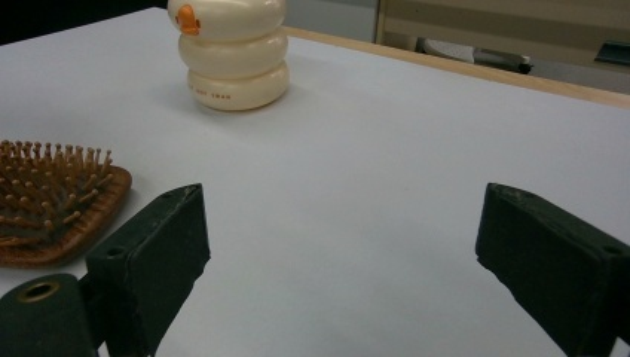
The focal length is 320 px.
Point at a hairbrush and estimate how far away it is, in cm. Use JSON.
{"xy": [54, 203], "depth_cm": 18.7}
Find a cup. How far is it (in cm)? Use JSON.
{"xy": [232, 55], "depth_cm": 27.3}
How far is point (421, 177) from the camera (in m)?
0.237
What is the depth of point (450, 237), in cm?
19.5
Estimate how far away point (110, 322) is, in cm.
6.3
